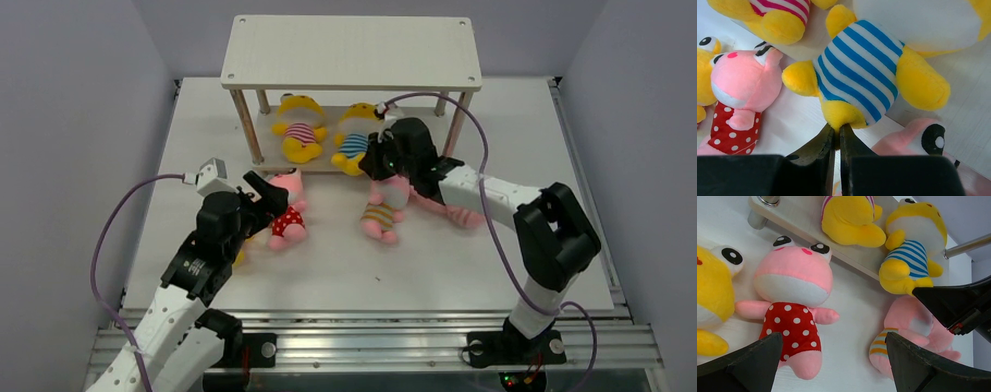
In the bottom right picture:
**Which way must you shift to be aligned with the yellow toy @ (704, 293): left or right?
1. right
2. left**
2

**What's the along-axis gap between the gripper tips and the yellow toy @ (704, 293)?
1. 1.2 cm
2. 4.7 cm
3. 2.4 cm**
2

